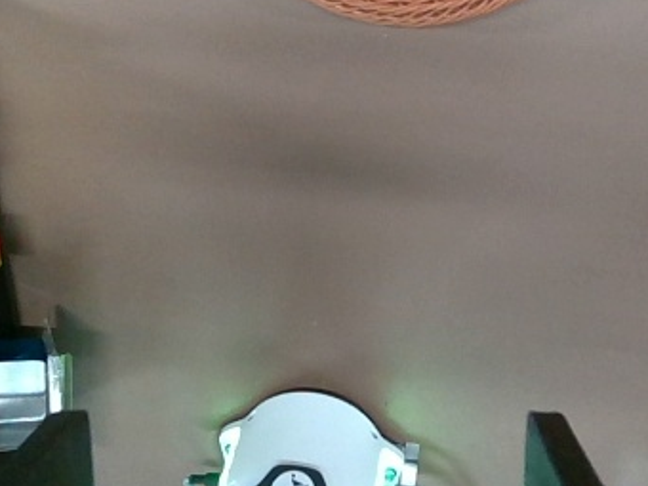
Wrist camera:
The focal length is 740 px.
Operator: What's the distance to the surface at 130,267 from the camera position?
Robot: 70.5 cm or so.
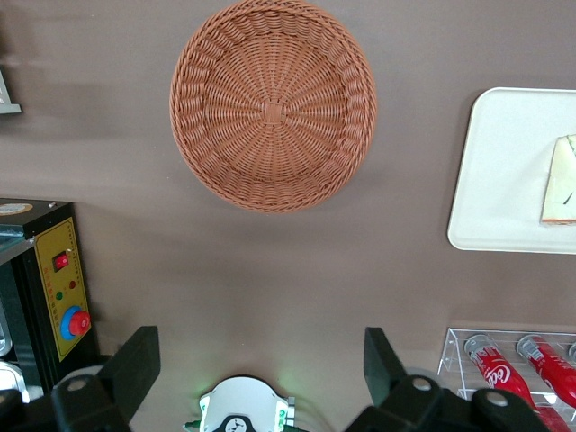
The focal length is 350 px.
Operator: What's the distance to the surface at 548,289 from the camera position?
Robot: 64.0 cm or so.
